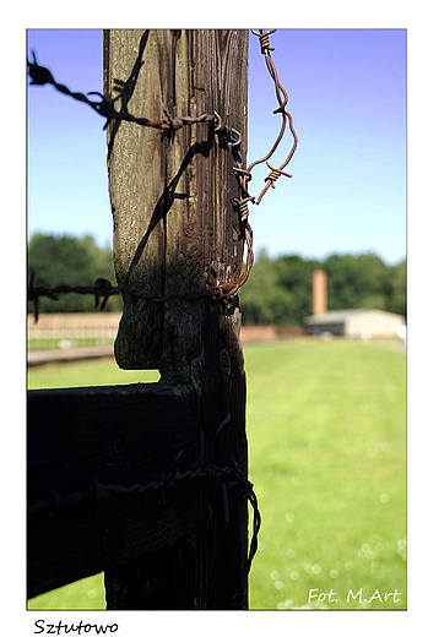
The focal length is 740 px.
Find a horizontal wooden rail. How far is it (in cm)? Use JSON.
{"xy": [106, 478], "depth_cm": 80.9}
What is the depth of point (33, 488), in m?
0.780
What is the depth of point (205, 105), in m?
0.900
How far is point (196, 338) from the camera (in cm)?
88.8
